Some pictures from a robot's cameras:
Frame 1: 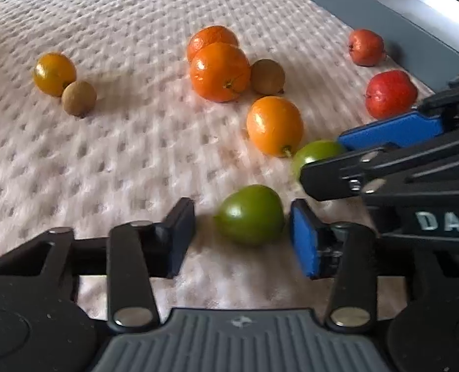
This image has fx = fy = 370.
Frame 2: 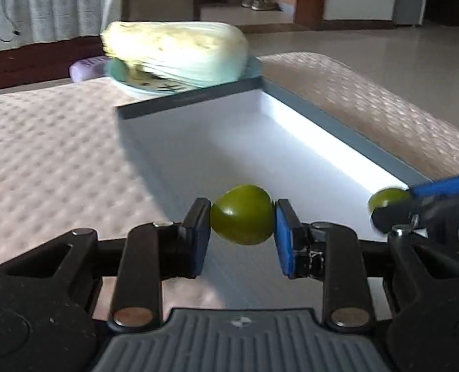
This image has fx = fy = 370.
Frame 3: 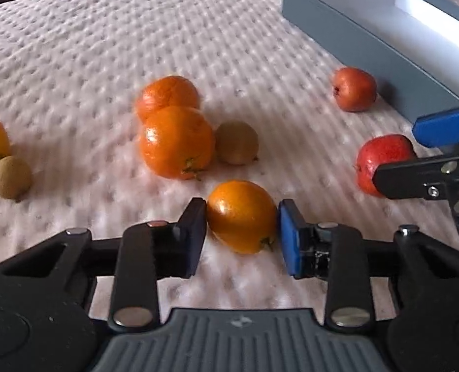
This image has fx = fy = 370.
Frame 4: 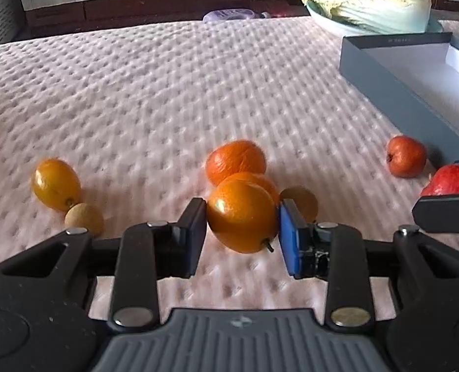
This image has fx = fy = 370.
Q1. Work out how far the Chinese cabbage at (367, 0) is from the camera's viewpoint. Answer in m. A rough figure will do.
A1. about 0.42 m

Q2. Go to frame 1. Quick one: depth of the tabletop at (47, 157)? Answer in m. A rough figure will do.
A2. about 0.21 m

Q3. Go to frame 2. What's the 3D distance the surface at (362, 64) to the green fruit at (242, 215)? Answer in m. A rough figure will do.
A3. about 2.22 m

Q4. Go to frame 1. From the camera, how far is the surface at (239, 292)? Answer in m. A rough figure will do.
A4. about 0.15 m

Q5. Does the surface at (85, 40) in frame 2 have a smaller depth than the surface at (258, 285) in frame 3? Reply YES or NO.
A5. NO

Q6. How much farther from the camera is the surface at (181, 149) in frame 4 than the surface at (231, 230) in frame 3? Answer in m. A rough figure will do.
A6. 0.13 m

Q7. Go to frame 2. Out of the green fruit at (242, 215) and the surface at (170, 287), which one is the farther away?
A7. the surface at (170, 287)

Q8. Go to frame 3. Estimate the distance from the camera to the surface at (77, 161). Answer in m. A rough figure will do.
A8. about 0.21 m

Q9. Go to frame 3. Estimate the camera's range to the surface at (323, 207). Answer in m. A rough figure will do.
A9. about 0.19 m

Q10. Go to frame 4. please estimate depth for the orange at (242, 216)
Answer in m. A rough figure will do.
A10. about 0.15 m

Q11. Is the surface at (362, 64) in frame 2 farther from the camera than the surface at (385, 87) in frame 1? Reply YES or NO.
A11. YES

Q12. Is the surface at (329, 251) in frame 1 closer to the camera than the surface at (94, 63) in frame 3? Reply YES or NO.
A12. YES

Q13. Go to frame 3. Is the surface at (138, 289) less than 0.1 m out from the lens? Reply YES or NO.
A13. YES

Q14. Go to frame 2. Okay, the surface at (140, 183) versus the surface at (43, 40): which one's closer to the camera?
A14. the surface at (140, 183)

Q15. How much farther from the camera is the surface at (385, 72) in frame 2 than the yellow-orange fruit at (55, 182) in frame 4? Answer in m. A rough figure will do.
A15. 1.77 m

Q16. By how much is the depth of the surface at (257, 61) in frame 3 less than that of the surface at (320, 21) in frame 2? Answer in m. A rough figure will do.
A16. 2.22 m

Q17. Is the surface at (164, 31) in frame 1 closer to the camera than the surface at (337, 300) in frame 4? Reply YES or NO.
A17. NO

